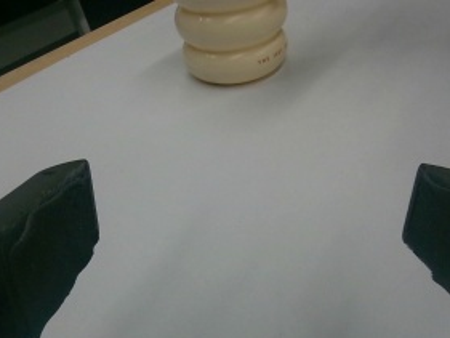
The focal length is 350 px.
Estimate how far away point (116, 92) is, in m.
0.35
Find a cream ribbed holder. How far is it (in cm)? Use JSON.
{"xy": [231, 32], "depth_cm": 29.0}
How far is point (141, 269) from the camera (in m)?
0.20
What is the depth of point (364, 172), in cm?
23.0
